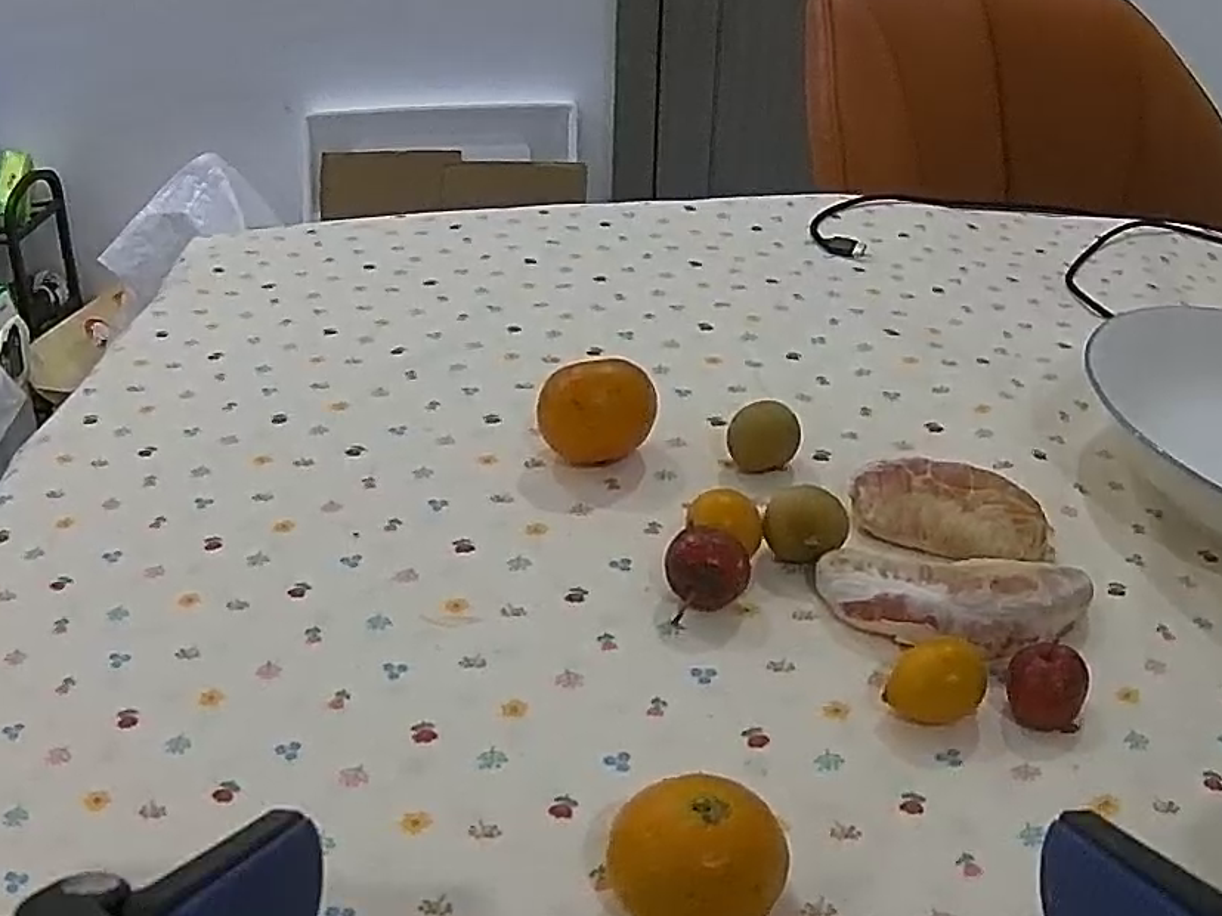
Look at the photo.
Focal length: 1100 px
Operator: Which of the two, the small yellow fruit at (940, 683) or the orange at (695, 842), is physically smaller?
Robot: the small yellow fruit
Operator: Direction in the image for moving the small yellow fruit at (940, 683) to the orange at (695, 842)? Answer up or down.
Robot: down
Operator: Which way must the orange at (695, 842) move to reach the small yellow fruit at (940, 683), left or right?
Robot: right
